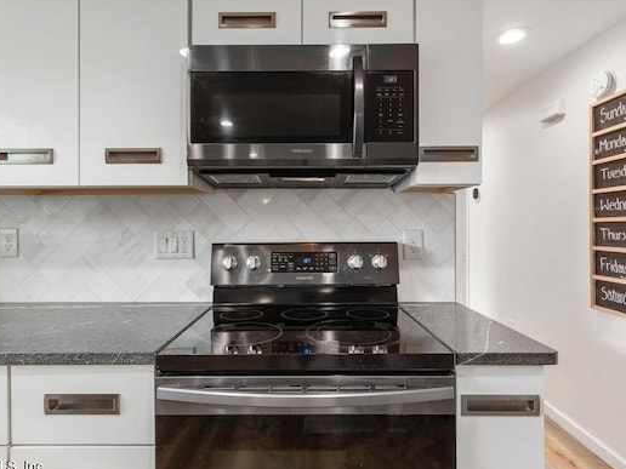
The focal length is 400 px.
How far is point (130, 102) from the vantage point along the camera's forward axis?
53.1 inches

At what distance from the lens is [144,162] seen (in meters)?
1.36

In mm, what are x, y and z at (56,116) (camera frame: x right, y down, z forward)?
(-880, -404, 1339)

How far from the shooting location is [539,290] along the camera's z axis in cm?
301

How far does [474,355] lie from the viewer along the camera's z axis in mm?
1050

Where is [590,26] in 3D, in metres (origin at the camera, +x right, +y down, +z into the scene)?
(1.51, -1.14, 2.25)

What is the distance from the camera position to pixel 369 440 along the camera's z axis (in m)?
1.03

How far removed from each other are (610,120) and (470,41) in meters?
1.38

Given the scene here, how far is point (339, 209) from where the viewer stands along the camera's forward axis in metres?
1.70

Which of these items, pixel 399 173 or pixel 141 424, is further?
pixel 399 173

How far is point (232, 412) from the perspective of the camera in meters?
1.00

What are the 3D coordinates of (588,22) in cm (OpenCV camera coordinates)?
(147, -114, 221)

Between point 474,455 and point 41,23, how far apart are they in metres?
1.88

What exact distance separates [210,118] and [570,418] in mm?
2856

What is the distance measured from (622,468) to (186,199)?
2.60 m

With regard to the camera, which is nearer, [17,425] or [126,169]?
[17,425]

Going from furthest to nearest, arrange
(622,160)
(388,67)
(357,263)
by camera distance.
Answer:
1. (622,160)
2. (357,263)
3. (388,67)

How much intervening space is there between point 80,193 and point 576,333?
9.48ft

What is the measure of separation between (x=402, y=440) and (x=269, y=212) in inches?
38.9

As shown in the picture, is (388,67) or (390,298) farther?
(390,298)

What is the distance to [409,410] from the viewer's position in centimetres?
102

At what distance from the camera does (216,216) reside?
1685 millimetres

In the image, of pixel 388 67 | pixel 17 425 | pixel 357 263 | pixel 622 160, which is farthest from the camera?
pixel 622 160
